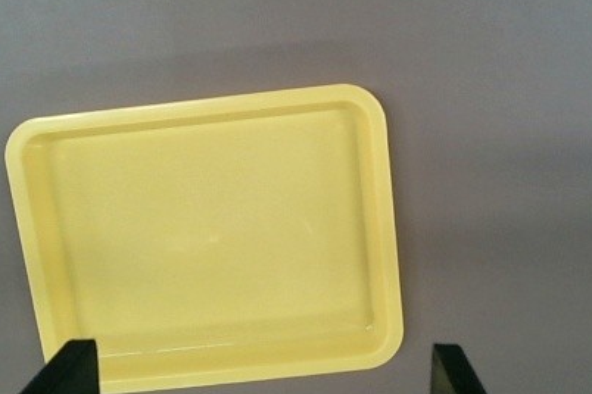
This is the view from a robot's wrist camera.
[INFO] width (the yellow tray): 332 millimetres
[INFO] estimated depth of the yellow tray: 533 millimetres
